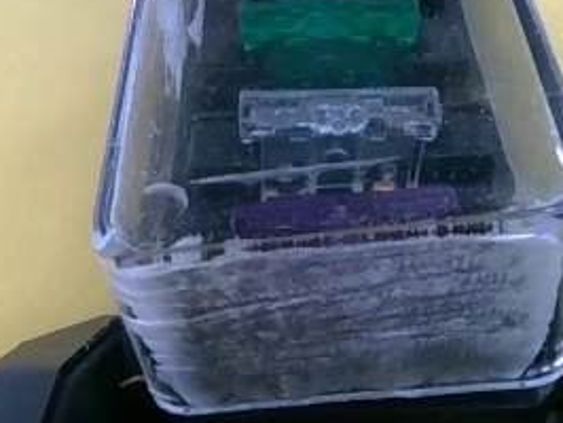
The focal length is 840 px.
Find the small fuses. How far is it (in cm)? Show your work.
Location: (327, 22)
Edges: (241, 27), (417, 19)
Size in the image = √((417 − 241)² + (27 − 19)²) = 176 px
Actual size ≈ 2.0 cm
Distance from the camera = focal length × actual size ÷ size in the image = 840 × 2.0 ÷ 176 = 9.5 cm
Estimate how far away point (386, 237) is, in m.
0.066
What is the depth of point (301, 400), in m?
0.077
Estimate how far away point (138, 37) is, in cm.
9.8
